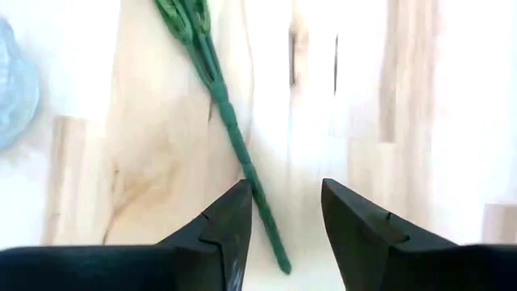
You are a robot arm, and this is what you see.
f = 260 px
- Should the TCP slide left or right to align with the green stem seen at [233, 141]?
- left
